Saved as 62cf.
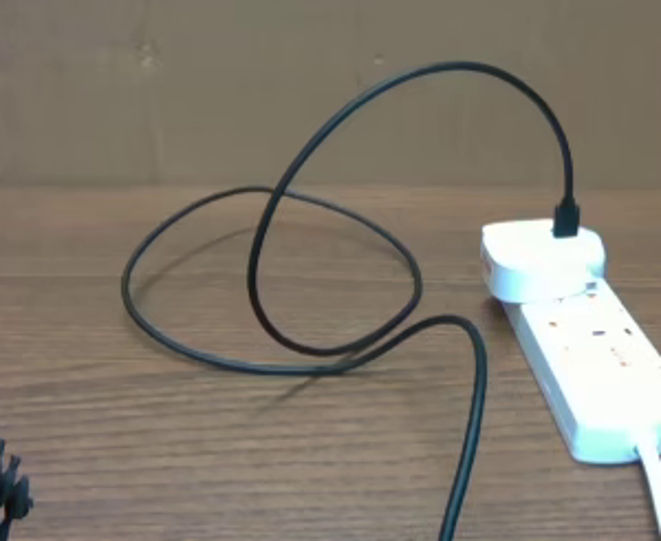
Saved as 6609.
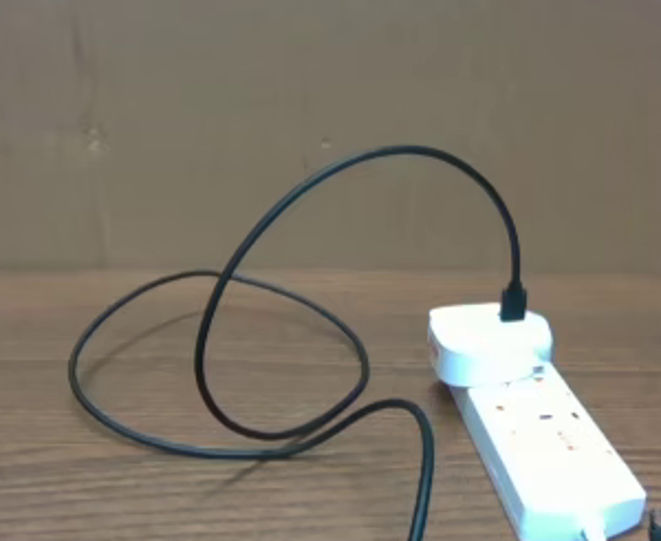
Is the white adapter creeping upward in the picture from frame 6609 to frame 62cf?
yes
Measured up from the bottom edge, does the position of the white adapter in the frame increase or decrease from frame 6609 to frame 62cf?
increase
